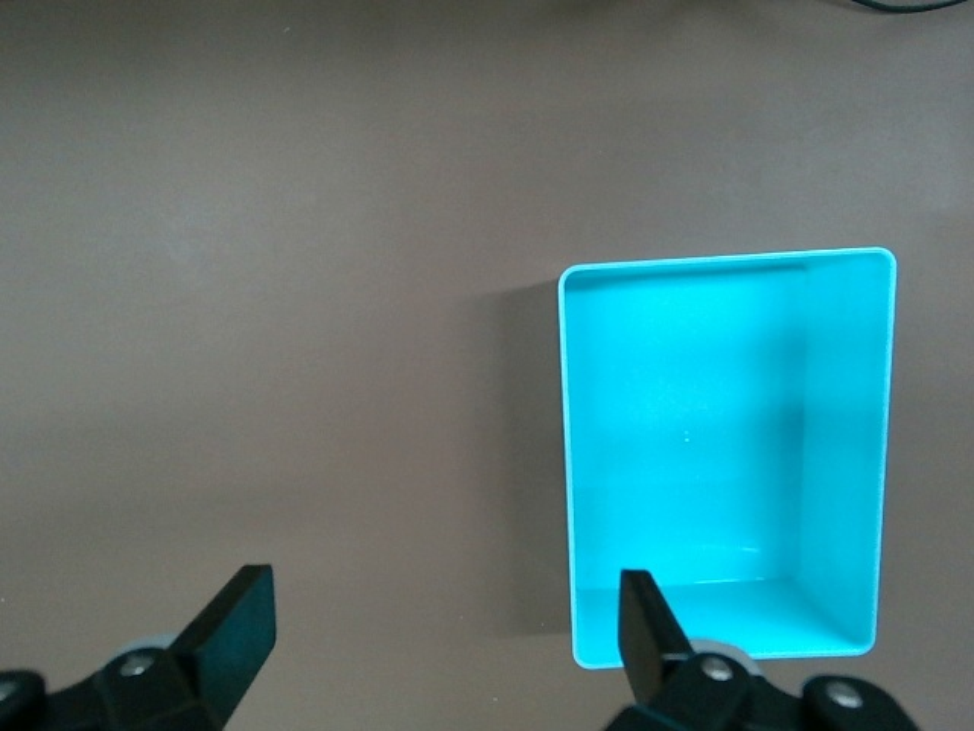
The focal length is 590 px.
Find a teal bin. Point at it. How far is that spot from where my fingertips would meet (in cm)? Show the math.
Where the fingertips would meet: pixel (452, 582), depth ≈ 16.4 cm
Teal bin: pixel (725, 379), depth ≈ 52.8 cm
Forward = object depth − fingertip depth = 52.8 − 16.4 = 36.4 cm
Right of the fingertips ≈ 22.2 cm
Down from the fingertips ≈ -4.9 cm
Total distance = √(forward² + right² + down²) = √(36.4² + 22.2² + (-4.9)²) = 42.9 cm
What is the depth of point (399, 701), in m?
0.583
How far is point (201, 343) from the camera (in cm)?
53.3
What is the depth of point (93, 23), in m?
0.493
